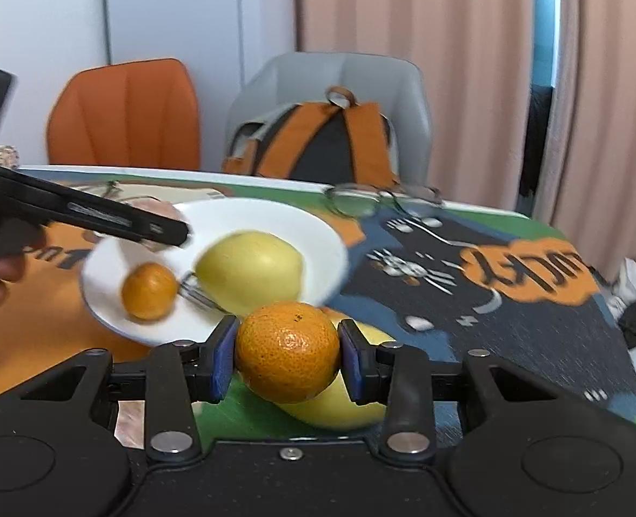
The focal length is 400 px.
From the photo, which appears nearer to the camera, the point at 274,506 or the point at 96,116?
the point at 274,506

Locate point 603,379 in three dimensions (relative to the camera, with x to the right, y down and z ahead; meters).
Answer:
(0.210, 0.092, 0.231)

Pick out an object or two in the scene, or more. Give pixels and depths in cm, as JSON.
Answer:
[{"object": "plate", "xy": [323, 240], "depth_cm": 32.8}]

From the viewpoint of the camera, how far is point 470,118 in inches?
53.89

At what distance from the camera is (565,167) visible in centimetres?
136.4

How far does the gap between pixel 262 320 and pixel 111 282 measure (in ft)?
0.713

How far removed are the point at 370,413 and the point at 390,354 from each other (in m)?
0.109

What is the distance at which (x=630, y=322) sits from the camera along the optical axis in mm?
1252

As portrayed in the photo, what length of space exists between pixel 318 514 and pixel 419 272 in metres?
0.324

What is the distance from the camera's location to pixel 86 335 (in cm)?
26.8

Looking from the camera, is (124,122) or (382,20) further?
(382,20)

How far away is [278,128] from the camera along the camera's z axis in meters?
0.795

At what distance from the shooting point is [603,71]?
1.116m

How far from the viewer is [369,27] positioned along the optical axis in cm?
131.5

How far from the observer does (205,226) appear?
0.371 m

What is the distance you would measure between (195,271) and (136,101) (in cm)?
99.1

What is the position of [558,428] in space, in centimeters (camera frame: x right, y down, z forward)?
(4.1, 2.9, 5.6)

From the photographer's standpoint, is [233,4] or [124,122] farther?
[124,122]
